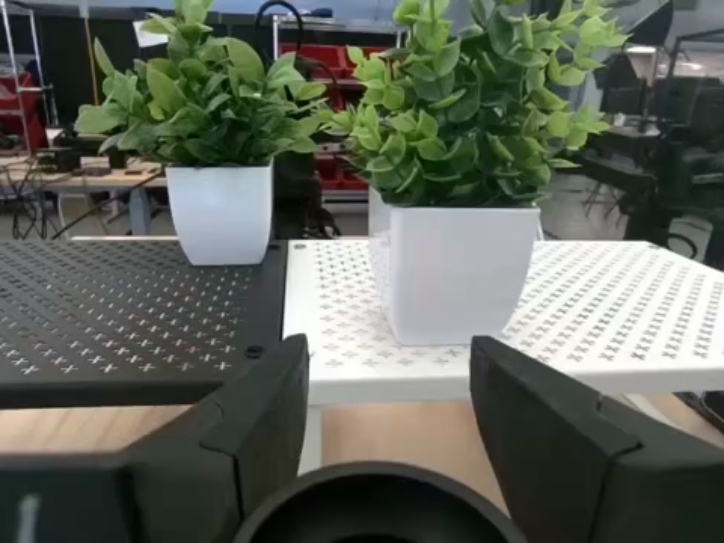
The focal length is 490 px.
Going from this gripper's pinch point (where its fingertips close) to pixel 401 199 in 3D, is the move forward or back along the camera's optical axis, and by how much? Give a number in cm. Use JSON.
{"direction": "forward", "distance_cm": 9.2}

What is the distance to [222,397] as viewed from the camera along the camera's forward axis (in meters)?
0.074

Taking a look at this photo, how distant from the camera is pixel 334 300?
0.960 ft

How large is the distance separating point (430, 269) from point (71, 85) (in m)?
5.173

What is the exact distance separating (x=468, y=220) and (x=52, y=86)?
5225mm

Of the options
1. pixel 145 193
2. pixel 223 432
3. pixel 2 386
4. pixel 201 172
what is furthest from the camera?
pixel 145 193

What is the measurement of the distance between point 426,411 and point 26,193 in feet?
6.774

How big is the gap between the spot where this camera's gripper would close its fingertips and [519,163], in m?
0.128

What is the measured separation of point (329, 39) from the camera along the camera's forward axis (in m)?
4.662

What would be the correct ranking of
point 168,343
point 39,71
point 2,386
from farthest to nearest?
point 39,71 → point 168,343 → point 2,386

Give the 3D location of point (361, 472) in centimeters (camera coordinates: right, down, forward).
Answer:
(0.0, 2.8, 6.7)

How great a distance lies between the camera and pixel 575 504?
0.067 meters

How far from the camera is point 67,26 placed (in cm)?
419.6

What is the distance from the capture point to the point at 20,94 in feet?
13.626

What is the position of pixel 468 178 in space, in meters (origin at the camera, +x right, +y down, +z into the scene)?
(0.044, -0.038, 0.203)

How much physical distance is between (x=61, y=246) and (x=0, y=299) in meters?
0.113

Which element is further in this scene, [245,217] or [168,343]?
[245,217]

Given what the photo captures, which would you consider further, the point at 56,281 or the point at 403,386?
the point at 56,281

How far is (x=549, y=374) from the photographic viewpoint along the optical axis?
8.4 centimetres

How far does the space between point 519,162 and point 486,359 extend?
132 mm

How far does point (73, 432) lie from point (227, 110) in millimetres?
275

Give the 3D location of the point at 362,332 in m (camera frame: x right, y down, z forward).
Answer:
(0.000, 0.031, 0.251)

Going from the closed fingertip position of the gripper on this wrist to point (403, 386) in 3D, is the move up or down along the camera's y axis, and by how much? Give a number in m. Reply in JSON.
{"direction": "down", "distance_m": 0.029}

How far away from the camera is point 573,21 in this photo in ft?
0.601

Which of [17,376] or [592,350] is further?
[592,350]

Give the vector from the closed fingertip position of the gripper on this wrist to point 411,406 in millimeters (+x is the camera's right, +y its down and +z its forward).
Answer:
(35, 96, 312)

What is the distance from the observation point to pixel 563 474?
70 mm
